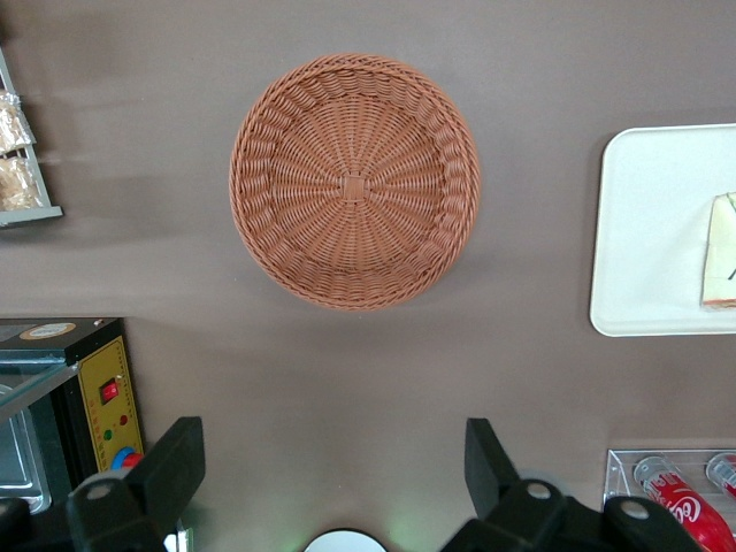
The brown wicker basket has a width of 11 inches.
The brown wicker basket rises 2 inches from the table.
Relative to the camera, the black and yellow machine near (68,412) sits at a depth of 21 inches.
